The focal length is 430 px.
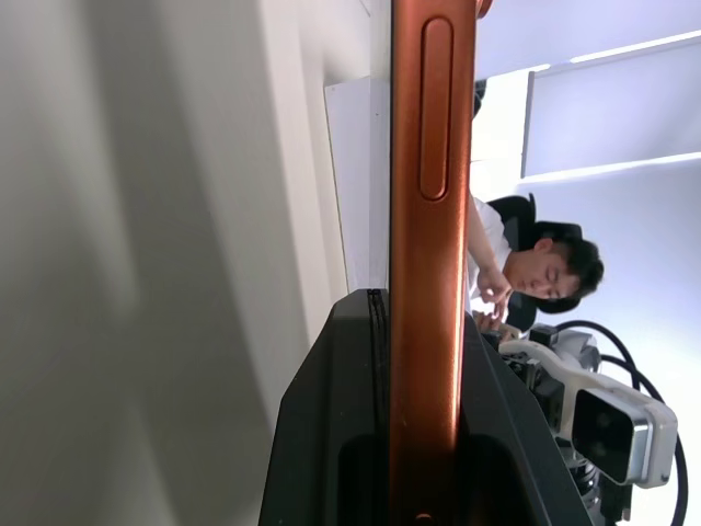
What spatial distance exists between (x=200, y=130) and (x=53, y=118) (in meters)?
0.044

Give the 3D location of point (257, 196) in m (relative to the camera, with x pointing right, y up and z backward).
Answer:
(-0.032, 0.023, -0.144)

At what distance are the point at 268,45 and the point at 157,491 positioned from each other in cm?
14.8

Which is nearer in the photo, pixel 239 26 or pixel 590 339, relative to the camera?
pixel 239 26

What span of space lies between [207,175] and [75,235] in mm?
45

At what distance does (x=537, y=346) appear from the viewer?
0.285m

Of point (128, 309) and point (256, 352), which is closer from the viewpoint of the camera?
point (128, 309)

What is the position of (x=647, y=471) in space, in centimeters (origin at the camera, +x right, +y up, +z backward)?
(16.0, -11.2, -23.0)

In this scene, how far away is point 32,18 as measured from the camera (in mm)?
75

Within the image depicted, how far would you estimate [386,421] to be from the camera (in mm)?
61

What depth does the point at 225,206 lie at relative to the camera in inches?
4.94

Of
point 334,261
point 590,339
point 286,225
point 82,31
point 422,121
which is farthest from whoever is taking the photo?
point 590,339

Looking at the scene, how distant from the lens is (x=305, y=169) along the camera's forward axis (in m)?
0.185

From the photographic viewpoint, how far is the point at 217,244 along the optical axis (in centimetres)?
12.0

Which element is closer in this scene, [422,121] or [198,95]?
[422,121]

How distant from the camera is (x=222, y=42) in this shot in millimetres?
131

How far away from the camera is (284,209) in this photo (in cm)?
16.3

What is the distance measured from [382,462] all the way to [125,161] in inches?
3.13

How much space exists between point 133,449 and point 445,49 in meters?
0.092

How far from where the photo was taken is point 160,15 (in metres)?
0.106

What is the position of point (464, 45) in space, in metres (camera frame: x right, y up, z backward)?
(0.015, 0.029, -0.055)

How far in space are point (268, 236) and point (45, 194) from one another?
7.9 cm

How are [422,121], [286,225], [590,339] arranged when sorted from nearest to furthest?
[422,121], [286,225], [590,339]
